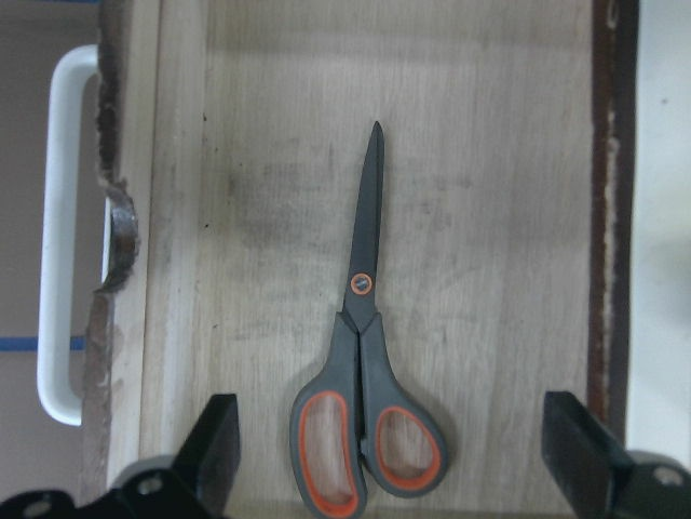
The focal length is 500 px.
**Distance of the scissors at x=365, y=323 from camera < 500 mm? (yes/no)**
yes

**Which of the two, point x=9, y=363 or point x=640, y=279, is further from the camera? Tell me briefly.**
Farther: point x=9, y=363

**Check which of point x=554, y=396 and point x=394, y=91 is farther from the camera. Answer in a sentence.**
The farther one is point x=394, y=91.

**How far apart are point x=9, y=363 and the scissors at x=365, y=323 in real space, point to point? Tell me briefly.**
Close to 265 mm.

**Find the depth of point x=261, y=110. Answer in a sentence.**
It's about 249 mm away.

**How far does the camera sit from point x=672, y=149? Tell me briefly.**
Roughly 209 mm.

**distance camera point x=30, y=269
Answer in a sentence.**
It's 345 mm away.

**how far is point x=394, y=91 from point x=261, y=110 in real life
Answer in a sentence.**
The distance is about 67 mm.

